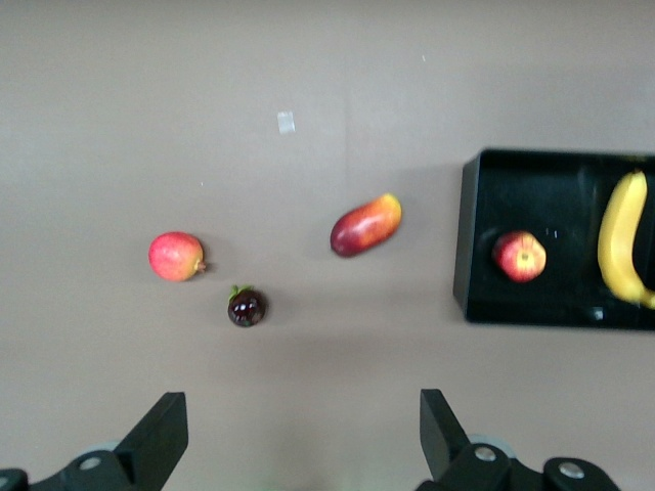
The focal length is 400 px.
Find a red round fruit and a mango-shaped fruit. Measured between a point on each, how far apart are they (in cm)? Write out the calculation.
Red round fruit: pixel (176, 257), depth ≈ 58.6 cm
Mango-shaped fruit: pixel (364, 225), depth ≈ 57.5 cm
Offset in the image plane ≈ 28.1 cm
Depth offset = 58.6 - 57.5 = 1.1 cm
Total distance = √(offset in the image plane² + depth offset²) = √(28.1² + 1.1²) = 28.1 cm
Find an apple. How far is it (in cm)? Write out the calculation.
Pixel: (520, 257)
Opposite edges: (502, 236), (538, 276)
Apparent size = √((538 - 502)² + (276 - 236)²) = 54 px
Real size ≈ 7.4 cm
Distance from the camera = focal length · real size / apparent size = 400 · 7.4 / 54 = 54.8 cm
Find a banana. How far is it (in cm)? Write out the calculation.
Pixel: (620, 237)
Opposite edges: (620, 181), (627, 302)
Apparent size = √((627 - 620)² + (302 - 181)²) = 121 px
Real size ≈ 17.8 cm
Distance from the camera = focal length · real size / apparent size = 400 · 17.8 / 121 = 58.8 cm
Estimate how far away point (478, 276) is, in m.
0.633
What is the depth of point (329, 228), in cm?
63.5
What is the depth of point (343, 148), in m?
0.617
